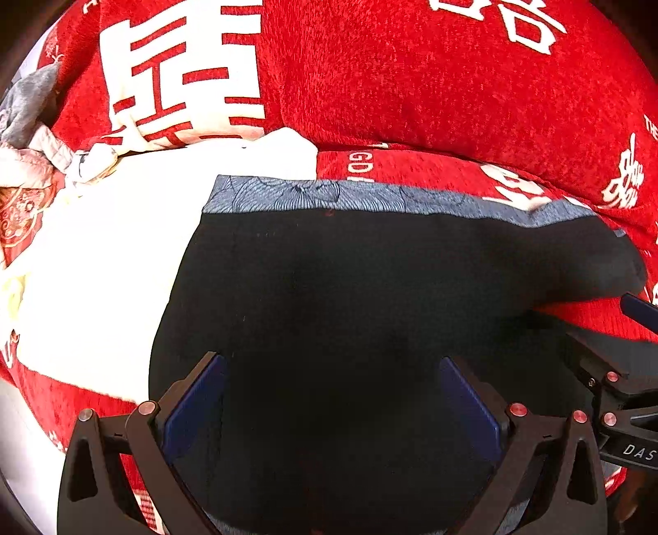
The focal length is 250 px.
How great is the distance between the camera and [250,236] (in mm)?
211

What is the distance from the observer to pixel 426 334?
0.167 meters

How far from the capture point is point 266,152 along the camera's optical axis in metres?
0.307

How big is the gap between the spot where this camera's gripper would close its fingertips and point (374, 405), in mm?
55

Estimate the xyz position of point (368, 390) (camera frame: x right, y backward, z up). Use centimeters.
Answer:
(2.4, -15.0, -7.1)

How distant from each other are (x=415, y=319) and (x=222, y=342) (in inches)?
5.45

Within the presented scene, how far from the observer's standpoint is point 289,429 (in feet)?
0.447

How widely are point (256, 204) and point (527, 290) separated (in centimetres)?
26.9

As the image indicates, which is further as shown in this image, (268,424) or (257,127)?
(257,127)

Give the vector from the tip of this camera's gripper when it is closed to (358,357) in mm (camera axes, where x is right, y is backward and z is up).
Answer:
(19, -30, -16)

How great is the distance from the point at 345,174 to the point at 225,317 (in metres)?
0.226

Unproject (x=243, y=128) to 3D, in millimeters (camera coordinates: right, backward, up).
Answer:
(-134, -325, 233)

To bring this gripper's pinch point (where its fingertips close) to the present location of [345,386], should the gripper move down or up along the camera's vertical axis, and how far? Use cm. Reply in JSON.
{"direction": "down", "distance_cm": 3.3}

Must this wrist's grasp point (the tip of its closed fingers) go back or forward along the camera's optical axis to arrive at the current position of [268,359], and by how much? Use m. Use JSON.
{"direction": "forward", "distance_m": 0.029}

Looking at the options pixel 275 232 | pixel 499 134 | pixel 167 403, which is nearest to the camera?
pixel 167 403

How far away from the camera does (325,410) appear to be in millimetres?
143

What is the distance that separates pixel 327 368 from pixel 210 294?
10.6 centimetres

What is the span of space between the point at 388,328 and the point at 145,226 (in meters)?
0.308

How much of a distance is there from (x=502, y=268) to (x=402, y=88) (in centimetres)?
24.5

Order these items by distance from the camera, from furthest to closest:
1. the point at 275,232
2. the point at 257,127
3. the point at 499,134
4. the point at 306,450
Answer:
the point at 257,127
the point at 499,134
the point at 275,232
the point at 306,450

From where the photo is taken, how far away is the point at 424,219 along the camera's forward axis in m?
0.219

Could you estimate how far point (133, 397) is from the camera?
167 millimetres

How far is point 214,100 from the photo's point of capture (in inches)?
10.95

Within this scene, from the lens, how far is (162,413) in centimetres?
6.2

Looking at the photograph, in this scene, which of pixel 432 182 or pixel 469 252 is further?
pixel 432 182

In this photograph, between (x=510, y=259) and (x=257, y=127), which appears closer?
(x=510, y=259)

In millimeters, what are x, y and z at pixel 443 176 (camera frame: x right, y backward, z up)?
(152, -297, 138)
